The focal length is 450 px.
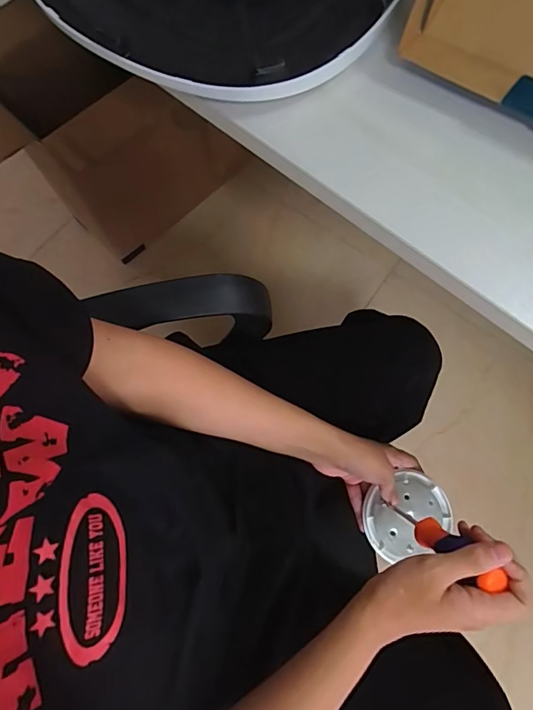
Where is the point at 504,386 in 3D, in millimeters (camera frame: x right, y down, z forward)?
(600, 72, 1127)

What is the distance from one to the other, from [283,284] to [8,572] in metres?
1.122

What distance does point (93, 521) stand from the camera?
1.137 ft

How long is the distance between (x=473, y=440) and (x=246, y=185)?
90.5 centimetres

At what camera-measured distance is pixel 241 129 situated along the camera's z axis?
1.355 ft

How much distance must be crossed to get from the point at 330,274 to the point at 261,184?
0.332 metres

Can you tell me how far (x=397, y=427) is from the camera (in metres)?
0.699

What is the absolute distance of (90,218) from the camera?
4.063 feet

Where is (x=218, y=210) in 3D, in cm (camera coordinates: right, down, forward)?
(-14.1, -44.9, 132.2)

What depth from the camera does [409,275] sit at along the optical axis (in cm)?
120.5

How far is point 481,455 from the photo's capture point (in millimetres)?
1090

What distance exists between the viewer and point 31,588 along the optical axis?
31.2 cm

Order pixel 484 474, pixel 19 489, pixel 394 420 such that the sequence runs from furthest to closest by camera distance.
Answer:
1. pixel 484 474
2. pixel 394 420
3. pixel 19 489

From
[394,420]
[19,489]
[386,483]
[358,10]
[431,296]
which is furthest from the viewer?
[431,296]

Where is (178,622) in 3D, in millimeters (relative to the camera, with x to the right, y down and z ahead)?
(-66, 202, 375)

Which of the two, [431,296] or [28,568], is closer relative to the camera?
[28,568]

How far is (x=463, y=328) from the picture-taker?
1.181 m

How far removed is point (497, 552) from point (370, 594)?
0.109 metres

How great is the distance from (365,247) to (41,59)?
2.861 feet

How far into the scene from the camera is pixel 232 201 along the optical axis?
4.268 feet

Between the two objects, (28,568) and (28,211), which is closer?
(28,568)

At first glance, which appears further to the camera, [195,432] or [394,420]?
[394,420]

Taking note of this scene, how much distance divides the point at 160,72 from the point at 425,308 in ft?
3.233
